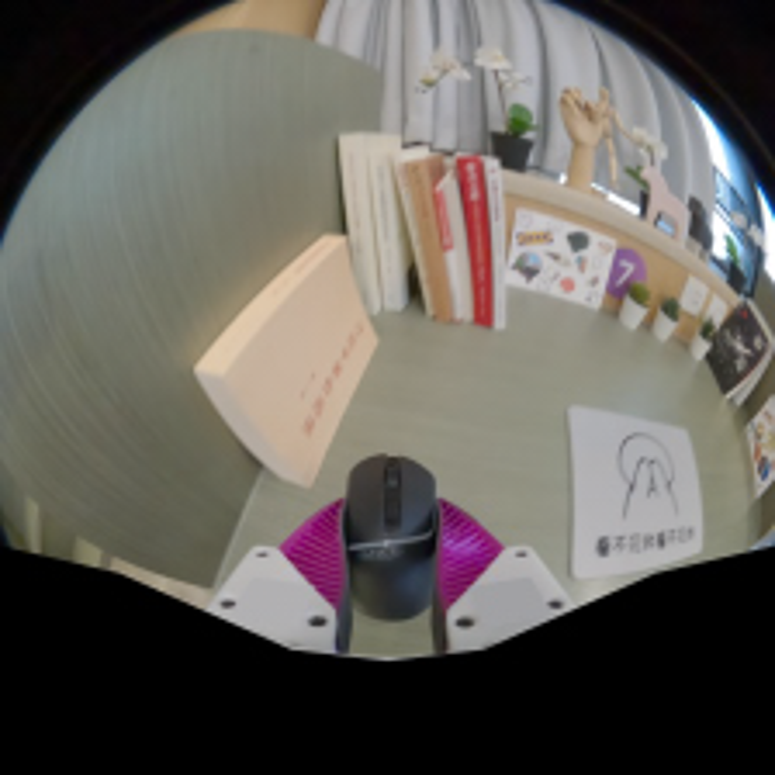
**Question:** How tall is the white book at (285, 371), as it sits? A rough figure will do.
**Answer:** roughly 14 cm

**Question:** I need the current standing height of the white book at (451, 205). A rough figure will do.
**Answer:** roughly 19 cm

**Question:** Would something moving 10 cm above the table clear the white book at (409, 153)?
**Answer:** nope

